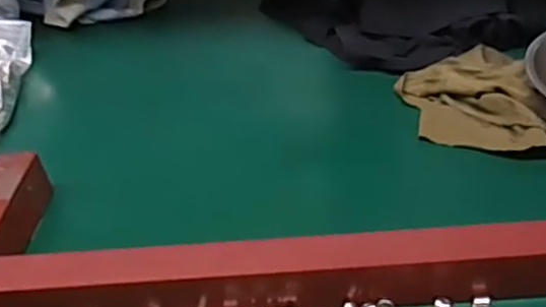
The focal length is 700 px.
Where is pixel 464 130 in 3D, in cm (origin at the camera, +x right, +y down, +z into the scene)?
(13.9, -1.6, 49.5)

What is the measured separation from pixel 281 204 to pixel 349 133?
0.284 feet

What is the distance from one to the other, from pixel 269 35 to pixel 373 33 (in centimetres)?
11.6

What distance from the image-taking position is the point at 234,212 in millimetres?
593

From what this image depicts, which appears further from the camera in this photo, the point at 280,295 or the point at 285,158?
the point at 285,158

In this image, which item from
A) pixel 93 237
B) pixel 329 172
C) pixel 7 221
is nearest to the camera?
pixel 7 221

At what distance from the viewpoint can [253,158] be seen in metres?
0.61

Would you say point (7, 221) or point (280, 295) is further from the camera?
point (7, 221)

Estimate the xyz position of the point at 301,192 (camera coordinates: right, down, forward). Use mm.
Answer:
(26, 33, 602)

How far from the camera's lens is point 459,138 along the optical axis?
0.49 m

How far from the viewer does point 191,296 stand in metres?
0.42

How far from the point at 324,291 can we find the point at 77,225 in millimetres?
228

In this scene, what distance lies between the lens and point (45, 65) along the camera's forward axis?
0.67 metres

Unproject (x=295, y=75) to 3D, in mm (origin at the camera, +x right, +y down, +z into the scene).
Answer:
(22, -72, 643)

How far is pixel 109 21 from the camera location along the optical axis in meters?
0.72

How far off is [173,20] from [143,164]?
0.625 ft

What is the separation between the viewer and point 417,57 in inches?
23.38

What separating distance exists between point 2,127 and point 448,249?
386mm

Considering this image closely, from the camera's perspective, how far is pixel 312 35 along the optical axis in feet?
2.10

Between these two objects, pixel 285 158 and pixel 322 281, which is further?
pixel 285 158

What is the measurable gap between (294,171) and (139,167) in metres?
0.13

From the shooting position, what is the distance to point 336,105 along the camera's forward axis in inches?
24.64

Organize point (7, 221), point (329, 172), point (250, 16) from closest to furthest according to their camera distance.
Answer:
point (7, 221) → point (329, 172) → point (250, 16)
